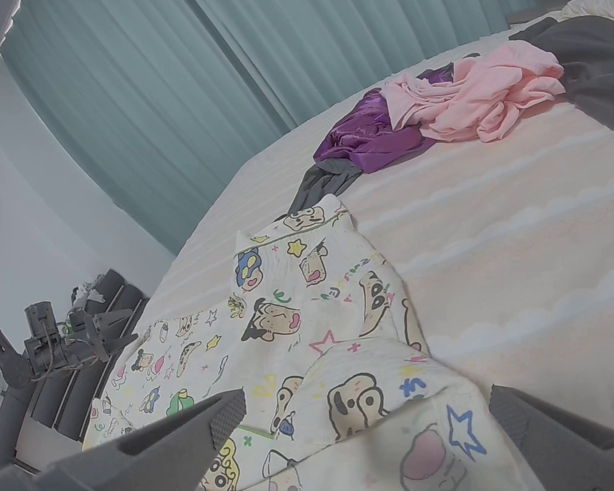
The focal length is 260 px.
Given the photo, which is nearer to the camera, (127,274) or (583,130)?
(583,130)

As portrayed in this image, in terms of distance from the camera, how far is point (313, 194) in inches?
14.92

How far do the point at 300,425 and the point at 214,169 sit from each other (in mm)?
1855

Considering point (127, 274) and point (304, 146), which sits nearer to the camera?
point (304, 146)

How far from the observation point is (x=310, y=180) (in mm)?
406

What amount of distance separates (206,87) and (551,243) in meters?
1.765

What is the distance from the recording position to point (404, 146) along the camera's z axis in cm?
30.7

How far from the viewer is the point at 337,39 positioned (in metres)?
1.149

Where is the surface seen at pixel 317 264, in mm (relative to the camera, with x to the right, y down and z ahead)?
(10, 17, 240)

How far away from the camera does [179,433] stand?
5.3 centimetres

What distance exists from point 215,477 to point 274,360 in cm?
10.5

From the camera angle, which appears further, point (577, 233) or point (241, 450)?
point (241, 450)

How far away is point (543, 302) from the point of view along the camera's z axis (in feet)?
0.332

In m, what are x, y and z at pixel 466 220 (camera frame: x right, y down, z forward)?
(0.128, -0.023, 0.182)

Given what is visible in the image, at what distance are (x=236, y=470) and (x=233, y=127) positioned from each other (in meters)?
1.718

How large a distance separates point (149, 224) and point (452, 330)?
2.454 m

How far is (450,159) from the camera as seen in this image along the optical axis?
257 mm

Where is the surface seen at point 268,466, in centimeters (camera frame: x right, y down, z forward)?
(-3.2, 14.2, 13.4)

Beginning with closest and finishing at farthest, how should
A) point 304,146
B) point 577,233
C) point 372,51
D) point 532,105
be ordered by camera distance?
point 577,233
point 532,105
point 304,146
point 372,51

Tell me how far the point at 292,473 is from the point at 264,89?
1.616 metres

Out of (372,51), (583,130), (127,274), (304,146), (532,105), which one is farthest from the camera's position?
(127,274)

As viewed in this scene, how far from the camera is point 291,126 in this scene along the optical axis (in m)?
1.477

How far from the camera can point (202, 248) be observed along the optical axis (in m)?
0.644
